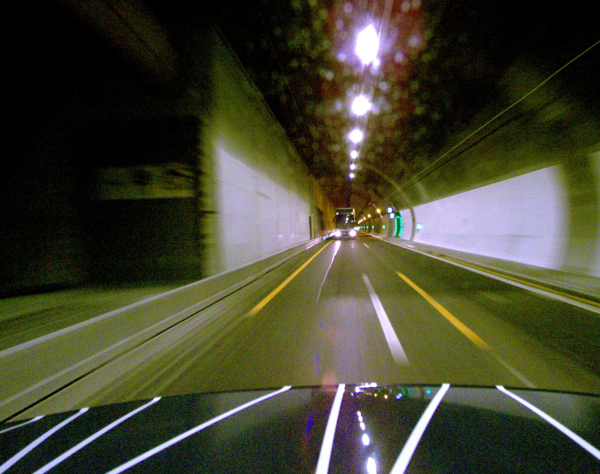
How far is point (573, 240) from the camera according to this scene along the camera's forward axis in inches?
290

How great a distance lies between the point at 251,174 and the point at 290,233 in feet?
27.1

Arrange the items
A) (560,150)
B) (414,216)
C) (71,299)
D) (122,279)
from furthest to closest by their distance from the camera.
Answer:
(414,216) → (122,279) → (71,299) → (560,150)

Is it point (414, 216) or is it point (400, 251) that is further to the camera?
point (414, 216)

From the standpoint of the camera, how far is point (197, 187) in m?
9.80

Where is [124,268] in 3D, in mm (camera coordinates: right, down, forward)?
(-5213, 945, 10210)

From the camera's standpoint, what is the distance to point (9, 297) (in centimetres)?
904

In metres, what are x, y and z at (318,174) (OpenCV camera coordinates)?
(2.35, -7.49, 36.59)

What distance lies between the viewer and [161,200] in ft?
32.8

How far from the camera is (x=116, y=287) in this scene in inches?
406

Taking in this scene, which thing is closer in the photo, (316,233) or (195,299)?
(195,299)

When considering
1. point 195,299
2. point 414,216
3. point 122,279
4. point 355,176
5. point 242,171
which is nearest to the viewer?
point 195,299

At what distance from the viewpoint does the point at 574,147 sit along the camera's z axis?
6.78 metres

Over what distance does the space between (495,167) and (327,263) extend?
25.8 feet

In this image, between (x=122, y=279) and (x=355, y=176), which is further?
(x=355, y=176)

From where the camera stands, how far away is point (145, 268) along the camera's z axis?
10.1 m

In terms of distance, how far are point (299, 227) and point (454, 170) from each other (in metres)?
13.3

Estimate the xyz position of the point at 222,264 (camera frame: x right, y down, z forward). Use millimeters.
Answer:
(-2234, 820, 9667)

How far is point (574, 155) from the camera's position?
270 inches

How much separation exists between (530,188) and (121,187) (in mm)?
12846

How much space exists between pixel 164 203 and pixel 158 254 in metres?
1.57

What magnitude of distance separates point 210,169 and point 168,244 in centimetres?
265

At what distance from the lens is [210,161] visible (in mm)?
9380
